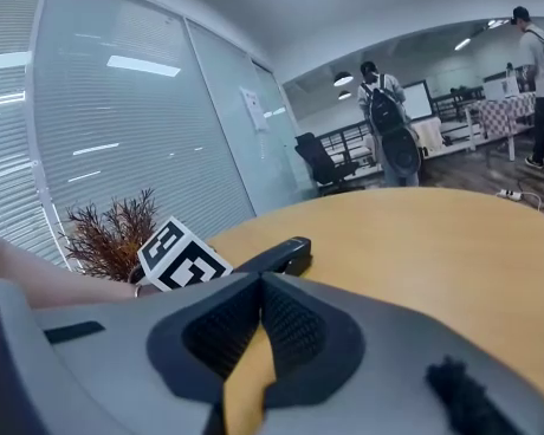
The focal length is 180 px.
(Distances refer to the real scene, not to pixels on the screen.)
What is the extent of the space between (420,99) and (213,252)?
257.6cm

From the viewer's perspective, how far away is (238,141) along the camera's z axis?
1306 millimetres

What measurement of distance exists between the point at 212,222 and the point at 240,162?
553 mm

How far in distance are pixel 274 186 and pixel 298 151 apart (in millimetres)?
967

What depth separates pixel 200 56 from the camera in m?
0.982

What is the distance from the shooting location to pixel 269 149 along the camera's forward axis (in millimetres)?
1780

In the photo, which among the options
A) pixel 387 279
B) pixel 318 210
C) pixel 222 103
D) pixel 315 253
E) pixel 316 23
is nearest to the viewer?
pixel 387 279

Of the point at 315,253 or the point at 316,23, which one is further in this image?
the point at 316,23

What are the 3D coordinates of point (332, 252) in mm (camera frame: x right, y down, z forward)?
(128, 76, 374)

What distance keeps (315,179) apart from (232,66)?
181.6 centimetres

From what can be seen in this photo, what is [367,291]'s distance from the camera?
248mm

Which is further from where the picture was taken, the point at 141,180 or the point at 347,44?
the point at 347,44

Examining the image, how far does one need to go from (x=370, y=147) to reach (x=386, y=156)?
67.9 centimetres

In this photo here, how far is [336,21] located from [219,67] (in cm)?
270.4

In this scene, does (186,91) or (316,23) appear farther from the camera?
(316,23)

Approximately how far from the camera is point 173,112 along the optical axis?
0.809 meters

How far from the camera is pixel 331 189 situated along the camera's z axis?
9.471 feet

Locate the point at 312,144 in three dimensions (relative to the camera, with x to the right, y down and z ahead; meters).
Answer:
(0.614, -1.052, 2.442)

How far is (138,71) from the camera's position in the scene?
601 mm

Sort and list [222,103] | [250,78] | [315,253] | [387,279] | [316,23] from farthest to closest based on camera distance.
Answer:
[316,23] > [250,78] > [222,103] > [315,253] > [387,279]

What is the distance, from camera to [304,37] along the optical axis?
7.070ft

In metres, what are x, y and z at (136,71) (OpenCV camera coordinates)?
(-0.721, -0.738, 0.590)

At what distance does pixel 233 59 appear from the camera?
1398 mm
